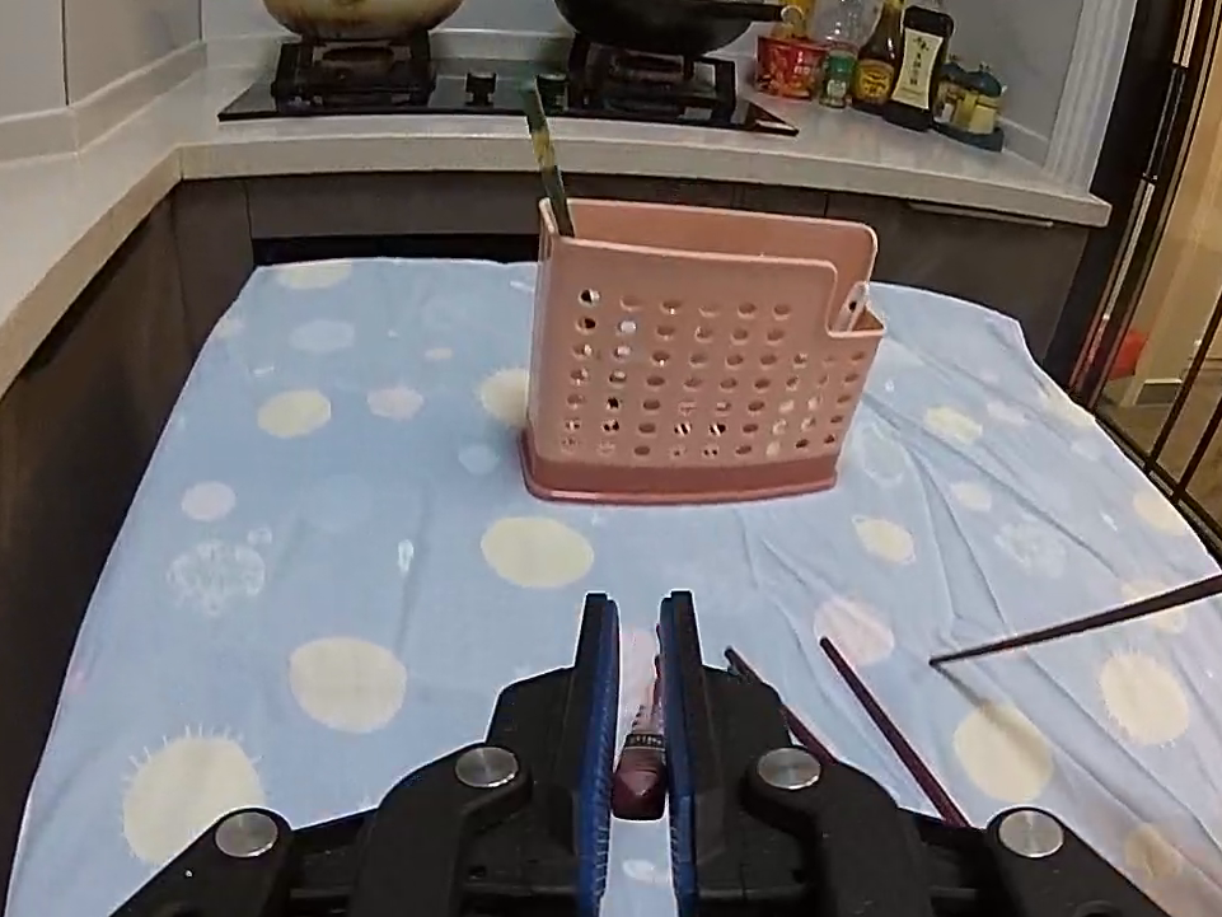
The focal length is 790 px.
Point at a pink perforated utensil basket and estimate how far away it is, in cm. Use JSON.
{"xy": [702, 351], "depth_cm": 37.7}
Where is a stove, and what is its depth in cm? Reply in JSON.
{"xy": [314, 82], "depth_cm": 93.6}
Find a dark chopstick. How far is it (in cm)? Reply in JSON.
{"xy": [914, 765], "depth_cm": 29.3}
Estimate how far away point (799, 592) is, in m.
0.377
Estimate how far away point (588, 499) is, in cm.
41.3
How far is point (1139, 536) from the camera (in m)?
0.452
